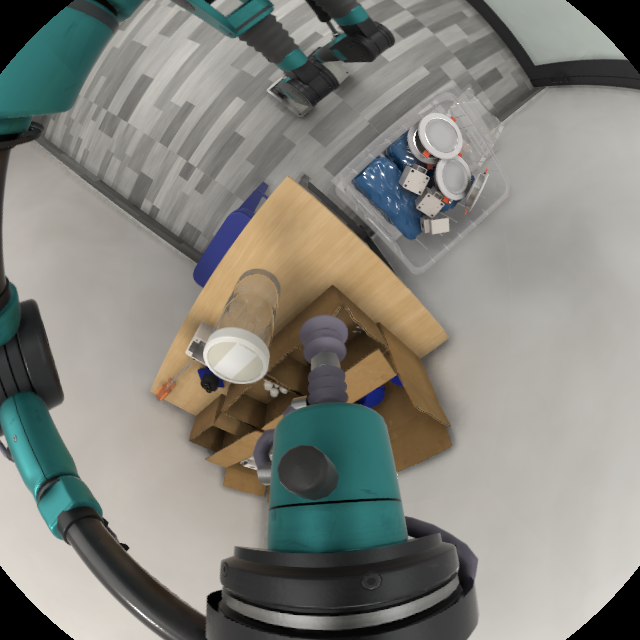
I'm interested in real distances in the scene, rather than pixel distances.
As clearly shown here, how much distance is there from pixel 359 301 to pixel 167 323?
66.1 cm

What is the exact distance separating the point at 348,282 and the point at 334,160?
0.77 m

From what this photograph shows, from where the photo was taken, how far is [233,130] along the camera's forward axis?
0.74 metres

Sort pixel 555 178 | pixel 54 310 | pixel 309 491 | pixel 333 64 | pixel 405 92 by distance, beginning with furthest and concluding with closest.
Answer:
pixel 405 92
pixel 333 64
pixel 54 310
pixel 555 178
pixel 309 491

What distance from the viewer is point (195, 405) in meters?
0.54

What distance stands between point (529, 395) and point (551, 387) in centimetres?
3.8

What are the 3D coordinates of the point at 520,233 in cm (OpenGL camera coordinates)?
(44.9, 19.4, -39.0)

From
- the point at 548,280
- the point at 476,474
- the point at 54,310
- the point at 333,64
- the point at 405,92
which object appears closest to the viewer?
the point at 476,474

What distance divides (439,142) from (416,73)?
0.67 m

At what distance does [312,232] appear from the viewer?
30.6 cm

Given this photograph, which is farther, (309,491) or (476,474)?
(476,474)

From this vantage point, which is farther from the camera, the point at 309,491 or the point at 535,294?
the point at 535,294

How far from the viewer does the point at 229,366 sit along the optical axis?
0.23 meters

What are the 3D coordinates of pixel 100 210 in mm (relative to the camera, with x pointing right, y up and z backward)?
(-966, 482, -680)

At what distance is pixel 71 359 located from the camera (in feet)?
1.25

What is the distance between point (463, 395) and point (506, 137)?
0.99 m

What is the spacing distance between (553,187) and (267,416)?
89.0 centimetres

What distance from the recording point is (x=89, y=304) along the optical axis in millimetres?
496

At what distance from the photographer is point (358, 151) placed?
82.2cm

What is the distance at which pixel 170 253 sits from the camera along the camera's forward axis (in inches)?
35.62

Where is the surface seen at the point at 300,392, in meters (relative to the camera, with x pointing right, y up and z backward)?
(-0.032, -0.121, -0.392)

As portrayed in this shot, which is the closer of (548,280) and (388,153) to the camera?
(548,280)

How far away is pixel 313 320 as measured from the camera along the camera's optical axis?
0.385 ft
